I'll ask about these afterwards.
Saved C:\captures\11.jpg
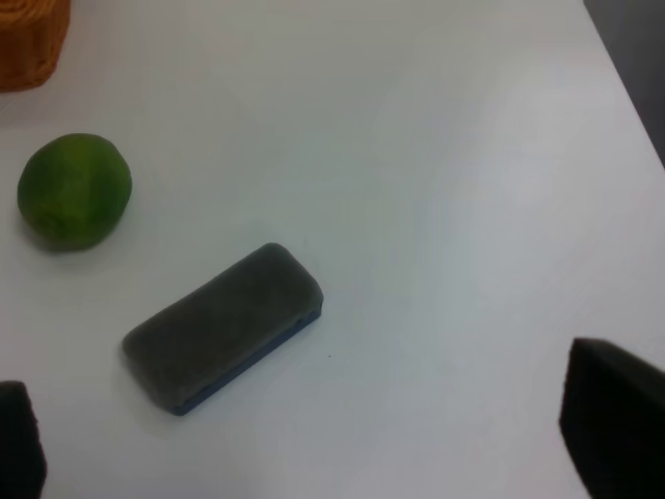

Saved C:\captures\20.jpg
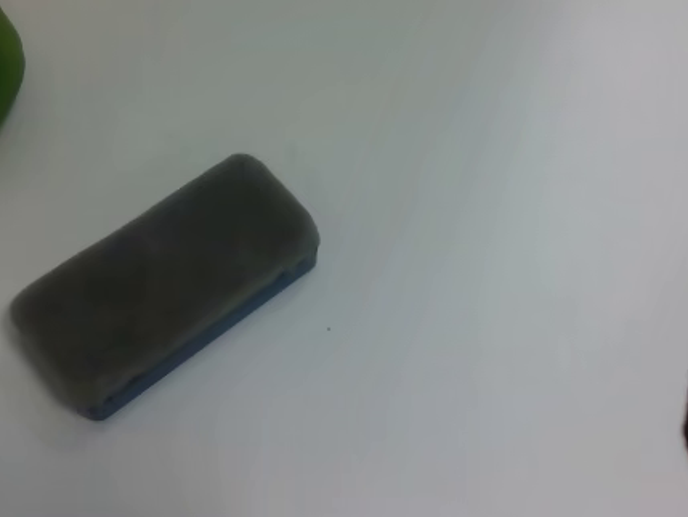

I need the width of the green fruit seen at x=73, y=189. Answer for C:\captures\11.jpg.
0.057 m
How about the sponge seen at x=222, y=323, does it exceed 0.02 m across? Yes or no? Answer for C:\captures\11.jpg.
Yes
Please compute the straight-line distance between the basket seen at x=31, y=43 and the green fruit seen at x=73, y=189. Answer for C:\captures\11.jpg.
0.103 m
